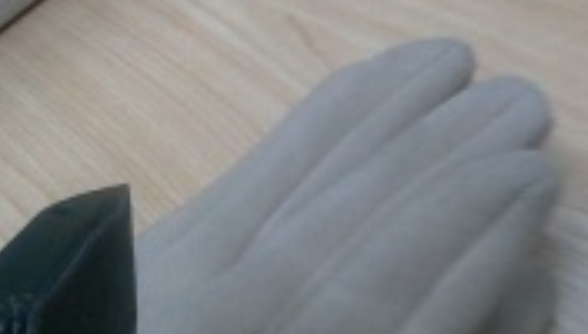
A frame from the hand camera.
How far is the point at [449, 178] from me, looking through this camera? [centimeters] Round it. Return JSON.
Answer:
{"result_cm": 14}
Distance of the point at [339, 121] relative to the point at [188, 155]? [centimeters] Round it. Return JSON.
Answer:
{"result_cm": 7}
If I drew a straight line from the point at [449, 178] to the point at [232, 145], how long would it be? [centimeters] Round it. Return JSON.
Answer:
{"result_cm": 10}
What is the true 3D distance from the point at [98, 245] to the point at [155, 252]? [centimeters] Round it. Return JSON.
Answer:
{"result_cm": 8}
